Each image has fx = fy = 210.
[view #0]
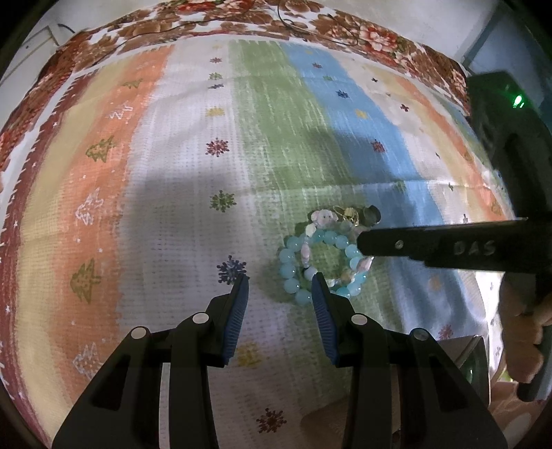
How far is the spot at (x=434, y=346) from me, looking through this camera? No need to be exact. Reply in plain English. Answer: Seen from the camera, the spot at (x=434, y=346) lies at a depth of 5 cm.
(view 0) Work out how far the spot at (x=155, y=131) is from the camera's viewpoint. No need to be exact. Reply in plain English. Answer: The estimated depth of the spot at (x=155, y=131) from the camera is 18 cm.
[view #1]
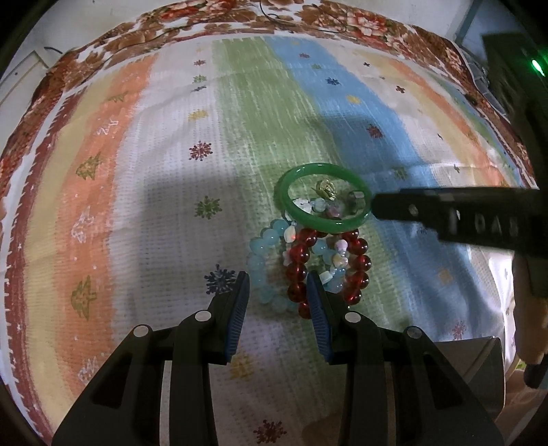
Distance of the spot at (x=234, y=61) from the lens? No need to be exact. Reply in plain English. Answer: The depth at the spot at (x=234, y=61) is 26 cm.
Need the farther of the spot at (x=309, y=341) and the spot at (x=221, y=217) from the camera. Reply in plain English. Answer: Of the spot at (x=309, y=341) and the spot at (x=221, y=217), the one with the larger depth is the spot at (x=221, y=217).
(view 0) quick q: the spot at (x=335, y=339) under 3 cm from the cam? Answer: no
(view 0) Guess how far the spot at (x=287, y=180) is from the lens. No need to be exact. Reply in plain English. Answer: The distance between the lens and the spot at (x=287, y=180) is 19 cm.
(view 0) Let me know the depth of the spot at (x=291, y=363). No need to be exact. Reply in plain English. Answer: Relative to the camera, the spot at (x=291, y=363) sits at a depth of 13 cm.
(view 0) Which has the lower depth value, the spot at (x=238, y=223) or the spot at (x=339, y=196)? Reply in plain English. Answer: Of the two, the spot at (x=238, y=223) and the spot at (x=339, y=196), the one nearest the camera is the spot at (x=238, y=223).
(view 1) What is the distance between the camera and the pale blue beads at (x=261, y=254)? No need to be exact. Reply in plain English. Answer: The distance from the camera to the pale blue beads at (x=261, y=254) comes out to 15 cm.
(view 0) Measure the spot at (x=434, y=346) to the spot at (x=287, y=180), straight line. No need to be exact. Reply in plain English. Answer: The spot at (x=287, y=180) lies at a distance from the spot at (x=434, y=346) of about 17 cm.
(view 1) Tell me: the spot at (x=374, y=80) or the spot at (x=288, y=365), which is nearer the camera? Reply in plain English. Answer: The nearer to the camera, of the spot at (x=374, y=80) and the spot at (x=288, y=365), is the spot at (x=288, y=365).
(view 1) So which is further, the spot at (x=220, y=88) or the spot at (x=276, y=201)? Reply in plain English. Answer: Comparing the spot at (x=276, y=201) and the spot at (x=220, y=88), the more distant object is the spot at (x=220, y=88).
